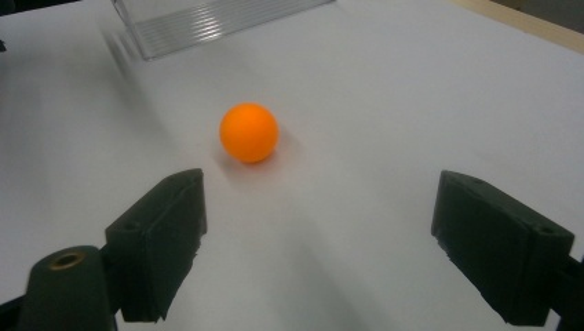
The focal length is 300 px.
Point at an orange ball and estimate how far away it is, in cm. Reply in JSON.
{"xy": [248, 128], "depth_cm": 19.3}
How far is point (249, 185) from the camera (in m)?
0.207
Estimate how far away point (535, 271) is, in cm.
6.7
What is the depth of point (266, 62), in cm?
30.2
